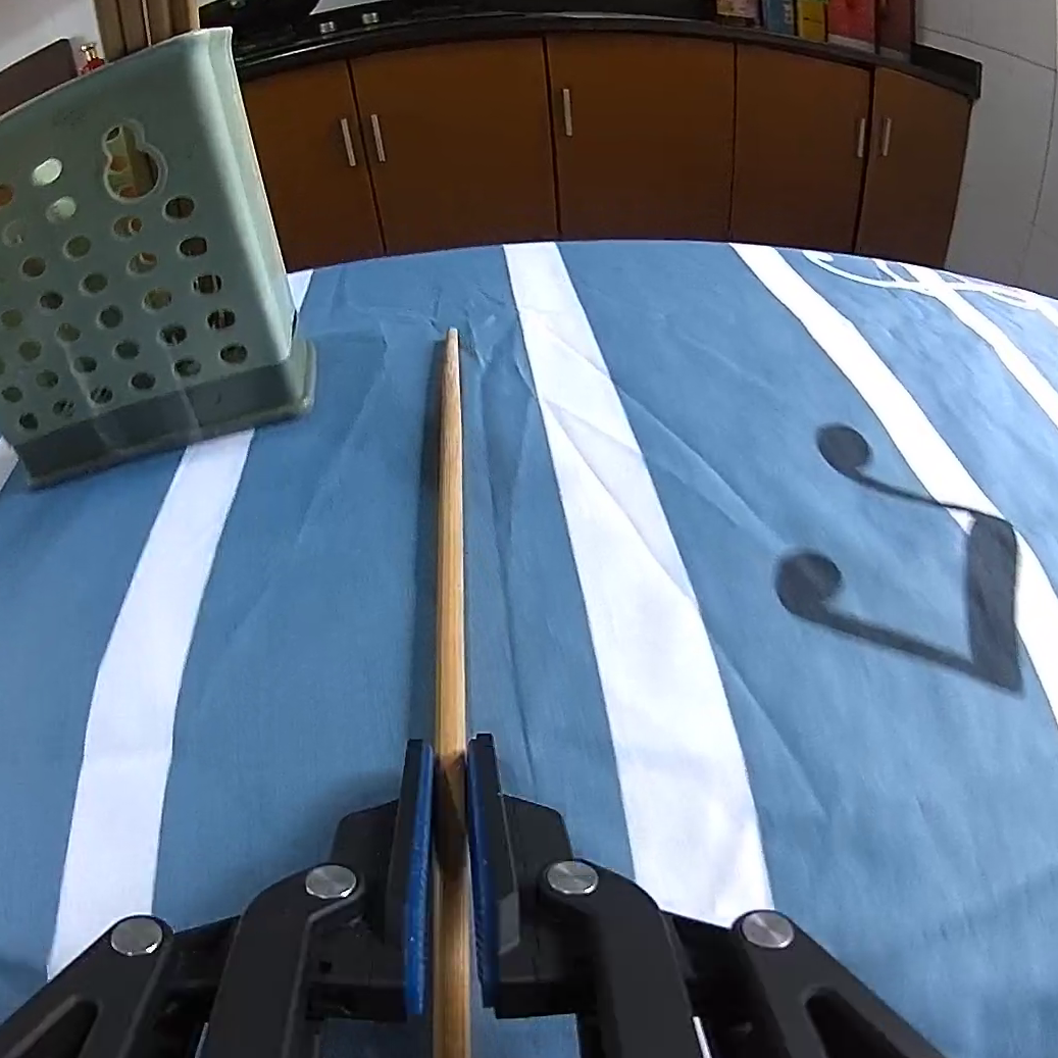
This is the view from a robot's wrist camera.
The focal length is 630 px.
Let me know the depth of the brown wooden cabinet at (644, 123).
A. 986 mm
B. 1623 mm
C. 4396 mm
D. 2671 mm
A
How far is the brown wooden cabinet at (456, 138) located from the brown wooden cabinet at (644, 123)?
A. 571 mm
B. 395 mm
B
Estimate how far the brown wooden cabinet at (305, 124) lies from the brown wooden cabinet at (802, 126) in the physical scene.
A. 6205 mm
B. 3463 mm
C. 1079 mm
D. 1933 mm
C
